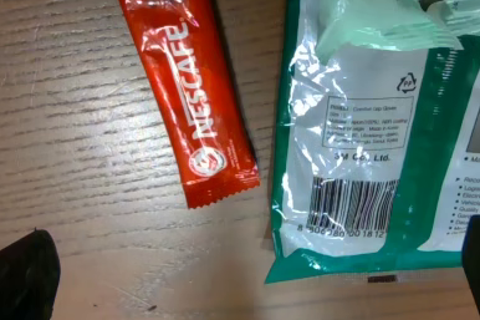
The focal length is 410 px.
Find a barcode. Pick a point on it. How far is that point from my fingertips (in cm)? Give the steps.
Where the fingertips would meet: pixel (249, 260), depth ≈ 9.5 cm
Barcode: pixel (355, 209), depth ≈ 17.6 cm
Ahead = object depth − fingertip depth = 17.6 − 9.5 = 8.1 cm
Right of the fingertips ≈ 4.6 cm
Down from the fingertips ≈ 0.8 cm
Distance = √(ahead² + right² + down²) = √(8.1² + 4.6² + 0.8²) = 9.3 cm
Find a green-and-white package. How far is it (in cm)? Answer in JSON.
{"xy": [378, 138], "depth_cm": 16.1}
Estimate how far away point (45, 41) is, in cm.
14.3
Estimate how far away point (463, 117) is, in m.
0.158
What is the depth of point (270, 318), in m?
0.231
